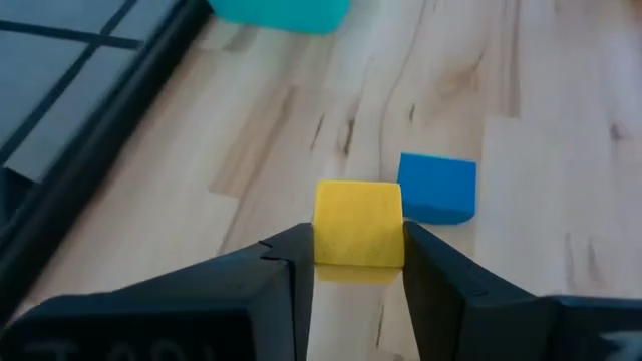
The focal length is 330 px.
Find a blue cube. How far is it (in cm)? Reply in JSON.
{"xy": [437, 179], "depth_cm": 16.4}
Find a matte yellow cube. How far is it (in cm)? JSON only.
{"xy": [357, 206], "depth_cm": 11.1}
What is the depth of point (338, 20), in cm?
25.3
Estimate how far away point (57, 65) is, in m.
1.652
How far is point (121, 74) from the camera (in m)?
0.230
